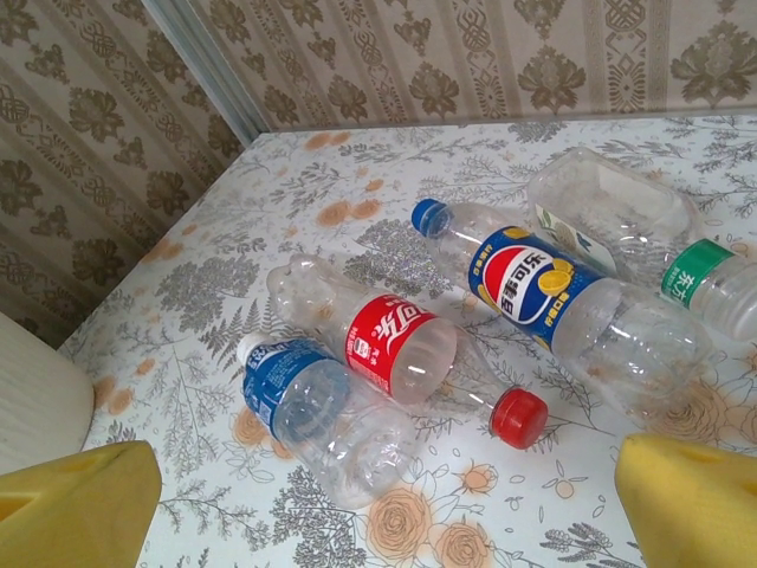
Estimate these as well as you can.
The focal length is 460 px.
**Find the true width of the blue-labelled bottle near (x=343, y=426). I need it in centimeters.**
6.2

**For this image, determine the depth of the blue-labelled bottle near (x=343, y=426). I need it in centimeters.**
27.8

